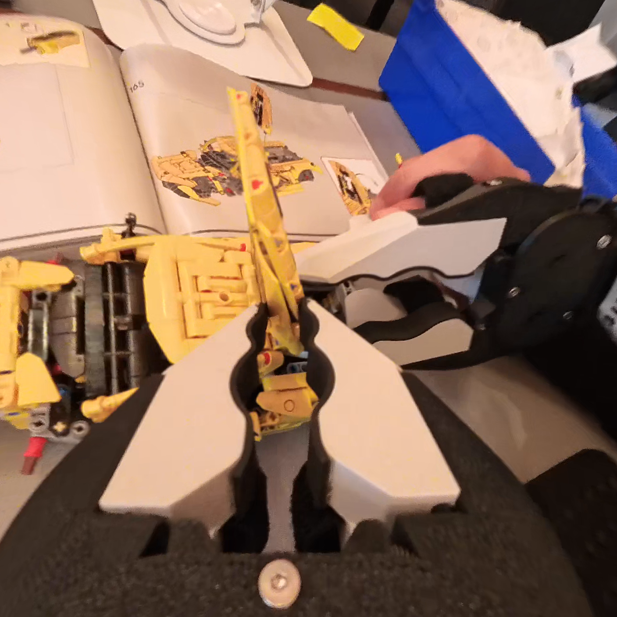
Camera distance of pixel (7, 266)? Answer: The depth is 6.1 in.
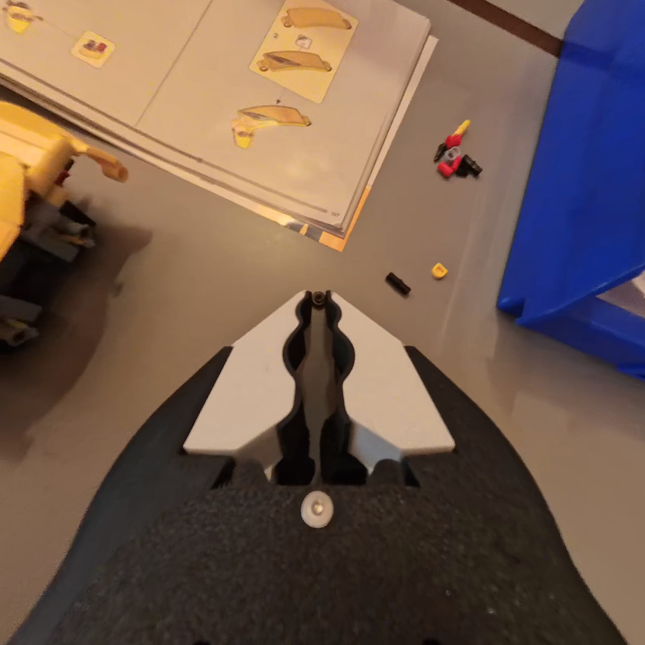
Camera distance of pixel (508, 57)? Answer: The depth is 8.3 in.
